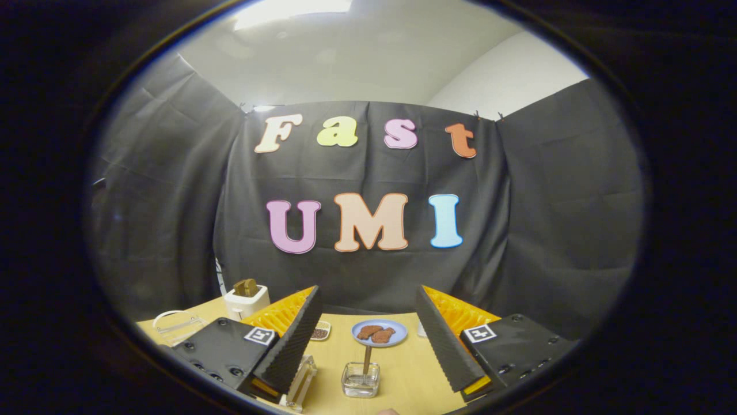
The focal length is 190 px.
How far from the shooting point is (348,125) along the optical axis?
0.995 meters

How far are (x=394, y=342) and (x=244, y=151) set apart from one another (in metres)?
1.370

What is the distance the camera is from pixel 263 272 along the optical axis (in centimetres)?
85.4

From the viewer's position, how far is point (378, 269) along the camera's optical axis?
0.877 m

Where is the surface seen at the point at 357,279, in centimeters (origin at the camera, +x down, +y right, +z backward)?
(36.2, -7.3, -86.8)

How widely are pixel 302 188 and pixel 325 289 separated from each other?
0.605 metres

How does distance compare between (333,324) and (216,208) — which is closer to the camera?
(333,324)

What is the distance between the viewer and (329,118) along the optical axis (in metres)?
0.995

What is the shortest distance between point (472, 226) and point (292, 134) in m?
1.198

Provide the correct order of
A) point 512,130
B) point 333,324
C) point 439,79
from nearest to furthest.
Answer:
point 333,324
point 512,130
point 439,79

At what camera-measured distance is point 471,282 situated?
33.61 inches

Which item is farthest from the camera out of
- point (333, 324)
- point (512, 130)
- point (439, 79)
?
point (439, 79)

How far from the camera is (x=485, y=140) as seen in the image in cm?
99.1

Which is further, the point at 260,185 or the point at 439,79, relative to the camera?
the point at 439,79

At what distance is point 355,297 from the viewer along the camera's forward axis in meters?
0.856

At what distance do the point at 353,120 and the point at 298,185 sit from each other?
551 mm

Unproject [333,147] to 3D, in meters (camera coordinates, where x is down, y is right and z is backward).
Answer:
(-0.425, -0.217, -0.968)

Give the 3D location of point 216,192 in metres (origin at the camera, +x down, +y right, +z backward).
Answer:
(-0.157, -0.965, -0.862)

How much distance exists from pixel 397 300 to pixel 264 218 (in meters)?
0.844

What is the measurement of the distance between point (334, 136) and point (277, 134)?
381 mm

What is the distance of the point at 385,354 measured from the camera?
0.440m

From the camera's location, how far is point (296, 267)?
0.868m

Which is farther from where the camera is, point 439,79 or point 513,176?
point 439,79
